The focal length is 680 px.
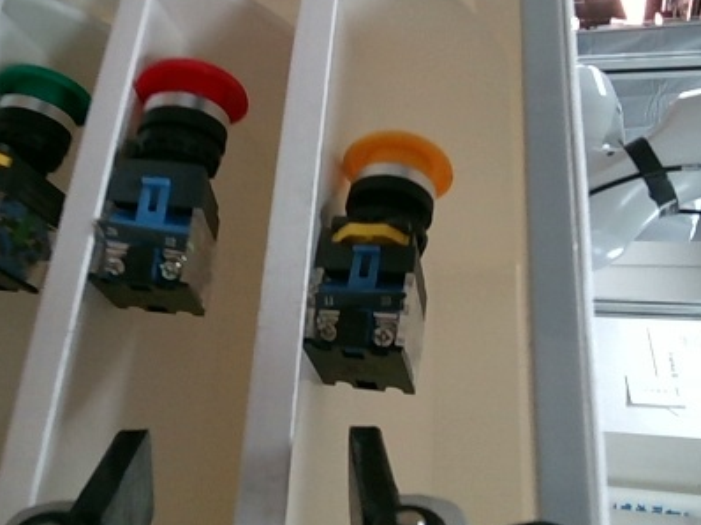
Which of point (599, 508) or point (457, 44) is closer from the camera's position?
point (599, 508)

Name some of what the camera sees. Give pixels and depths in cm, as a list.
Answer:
- orange-yellow button [381, 249]: 19.0 cm

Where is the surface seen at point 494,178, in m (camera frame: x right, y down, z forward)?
(0.048, -0.028, 0.232)

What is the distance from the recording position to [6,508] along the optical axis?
166 mm

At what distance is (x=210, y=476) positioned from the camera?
0.677 ft

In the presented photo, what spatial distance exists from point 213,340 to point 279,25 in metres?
0.114

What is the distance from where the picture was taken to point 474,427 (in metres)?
0.218

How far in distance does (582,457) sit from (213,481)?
0.368 feet

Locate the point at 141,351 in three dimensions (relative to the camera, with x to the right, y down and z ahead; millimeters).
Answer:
(-64, 27, 207)

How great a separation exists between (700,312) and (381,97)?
1679mm

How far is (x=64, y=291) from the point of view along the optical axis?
18.5 centimetres

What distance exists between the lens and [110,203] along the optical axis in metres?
0.194

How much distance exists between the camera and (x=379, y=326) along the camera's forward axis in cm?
18.0

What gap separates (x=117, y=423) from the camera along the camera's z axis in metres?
0.198

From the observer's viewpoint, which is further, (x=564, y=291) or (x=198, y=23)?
(x=198, y=23)

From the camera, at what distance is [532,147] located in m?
0.164

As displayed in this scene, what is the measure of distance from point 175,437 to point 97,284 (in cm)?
5.3
